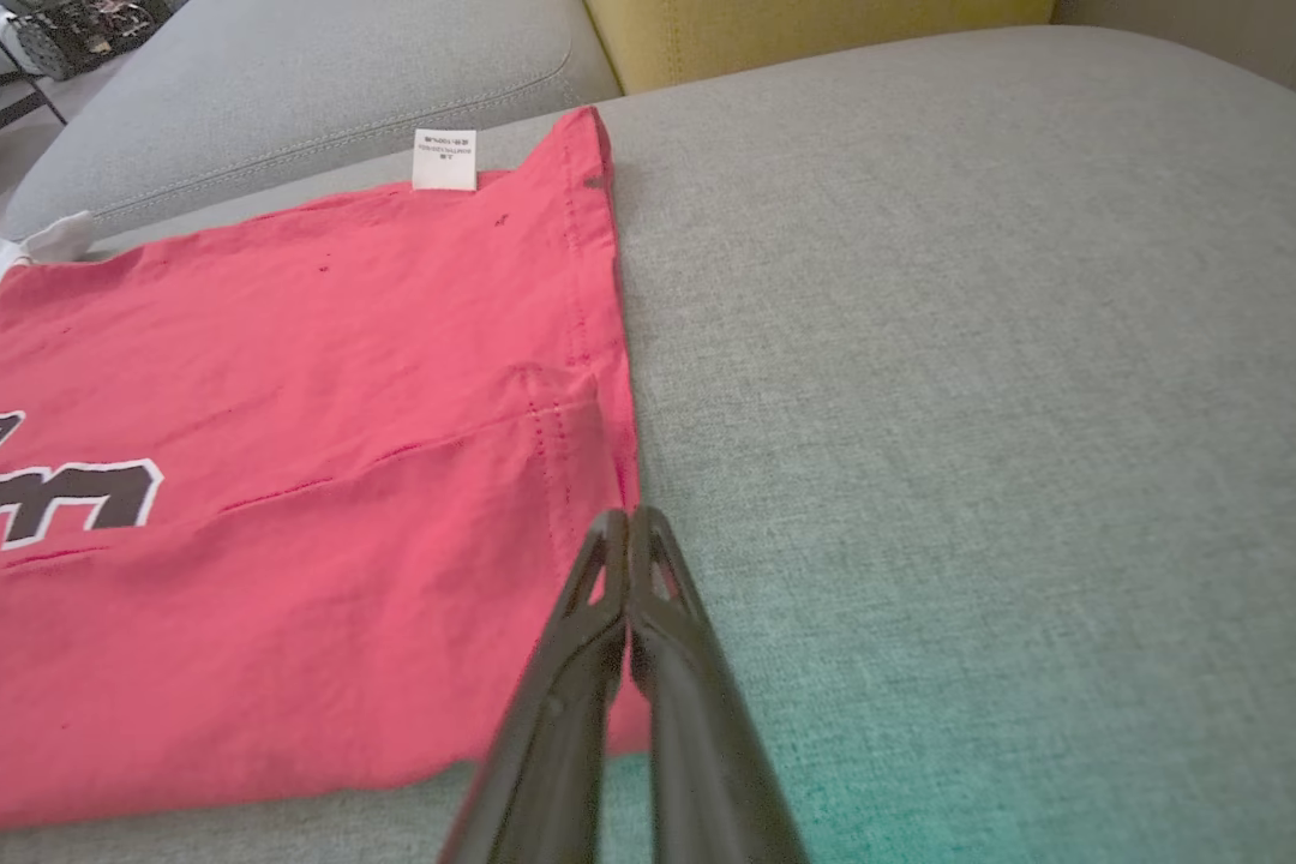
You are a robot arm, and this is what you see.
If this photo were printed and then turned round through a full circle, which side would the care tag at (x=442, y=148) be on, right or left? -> Left.
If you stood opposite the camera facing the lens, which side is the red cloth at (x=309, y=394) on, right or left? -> Right.
